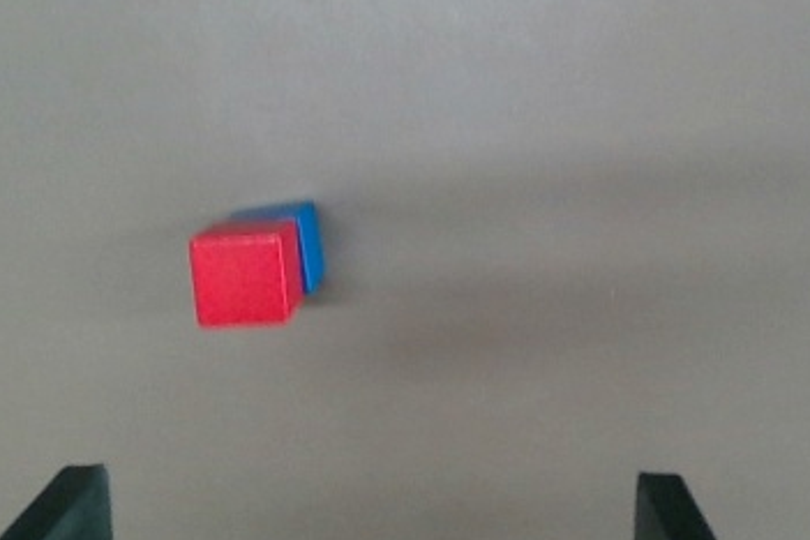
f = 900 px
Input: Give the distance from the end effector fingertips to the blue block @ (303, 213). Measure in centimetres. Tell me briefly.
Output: About 38.4 cm straight-line.
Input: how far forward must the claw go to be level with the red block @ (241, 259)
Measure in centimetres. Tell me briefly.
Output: Roughly 30.3 cm ahead of the tips.
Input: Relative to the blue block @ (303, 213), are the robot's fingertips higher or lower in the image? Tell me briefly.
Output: The robot's fingertips are lower in the image.
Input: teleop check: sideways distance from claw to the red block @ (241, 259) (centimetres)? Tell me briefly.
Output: Something like 9.0 cm left.
